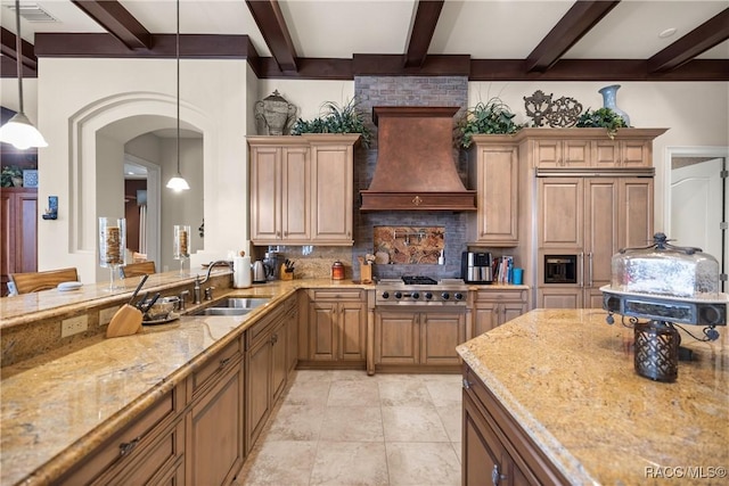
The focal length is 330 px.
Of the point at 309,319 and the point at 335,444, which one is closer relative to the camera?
the point at 335,444

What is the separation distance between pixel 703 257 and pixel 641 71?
432 cm

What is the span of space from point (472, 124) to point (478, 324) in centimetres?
234

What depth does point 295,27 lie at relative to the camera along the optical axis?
3.53 m

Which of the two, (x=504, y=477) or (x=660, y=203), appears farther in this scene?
(x=660, y=203)

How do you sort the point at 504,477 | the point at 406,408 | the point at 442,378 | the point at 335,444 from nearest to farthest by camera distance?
the point at 504,477, the point at 335,444, the point at 406,408, the point at 442,378

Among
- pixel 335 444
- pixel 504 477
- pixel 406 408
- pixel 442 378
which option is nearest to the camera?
pixel 504 477

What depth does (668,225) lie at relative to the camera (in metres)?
4.25

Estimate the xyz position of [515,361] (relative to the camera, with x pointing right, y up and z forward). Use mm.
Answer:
(611, -479, 1344)

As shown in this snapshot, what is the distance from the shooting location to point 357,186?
13.9ft

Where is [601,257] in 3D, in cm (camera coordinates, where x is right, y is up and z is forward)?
(259, -16, 362)

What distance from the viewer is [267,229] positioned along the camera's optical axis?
396cm

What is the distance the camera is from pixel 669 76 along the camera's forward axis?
421 centimetres

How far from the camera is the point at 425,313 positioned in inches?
144

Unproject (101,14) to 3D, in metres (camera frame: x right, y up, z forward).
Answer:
(-2.48, 2.16, 3.14)

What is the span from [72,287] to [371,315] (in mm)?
2517

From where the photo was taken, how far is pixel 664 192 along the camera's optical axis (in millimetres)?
4195

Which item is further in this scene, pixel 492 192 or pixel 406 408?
pixel 492 192

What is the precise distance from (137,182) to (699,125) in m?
10.8

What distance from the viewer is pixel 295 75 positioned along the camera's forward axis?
4.20 metres

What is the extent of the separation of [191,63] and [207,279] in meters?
2.65

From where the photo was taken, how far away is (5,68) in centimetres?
410

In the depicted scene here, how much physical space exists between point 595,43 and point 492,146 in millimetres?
1669
